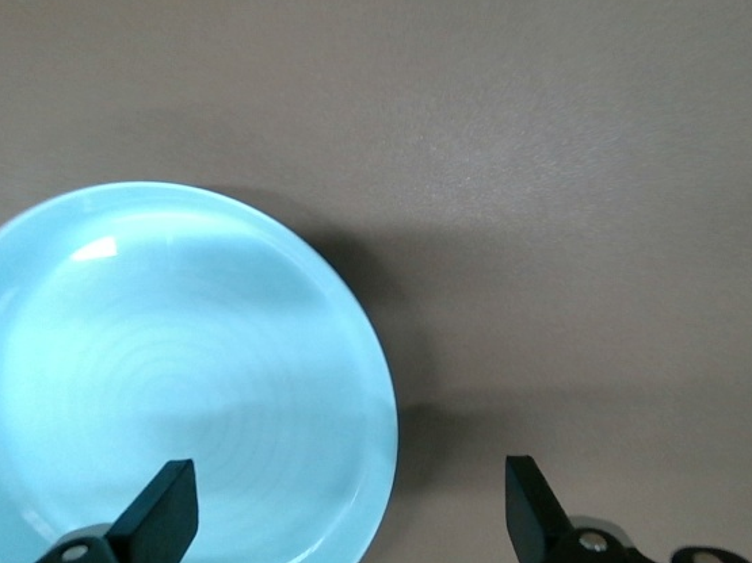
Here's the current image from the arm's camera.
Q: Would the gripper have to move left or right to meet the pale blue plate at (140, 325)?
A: left
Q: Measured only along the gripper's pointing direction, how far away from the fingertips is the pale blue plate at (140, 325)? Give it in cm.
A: 5.2
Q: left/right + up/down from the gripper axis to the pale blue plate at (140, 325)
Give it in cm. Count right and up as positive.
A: (-8.8, 3.4)
